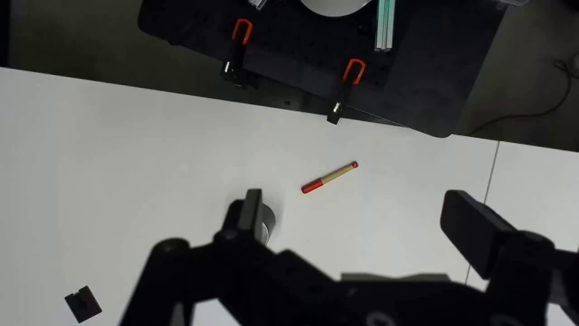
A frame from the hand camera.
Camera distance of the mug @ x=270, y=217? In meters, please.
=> about 0.747 m
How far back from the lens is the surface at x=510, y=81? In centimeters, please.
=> about 150.5 cm
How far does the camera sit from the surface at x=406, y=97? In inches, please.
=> about 23.3 in
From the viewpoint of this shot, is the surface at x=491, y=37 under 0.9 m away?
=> yes
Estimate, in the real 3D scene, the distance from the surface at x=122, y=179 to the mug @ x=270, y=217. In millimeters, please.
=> about 374 mm
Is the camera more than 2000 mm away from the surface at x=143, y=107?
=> no
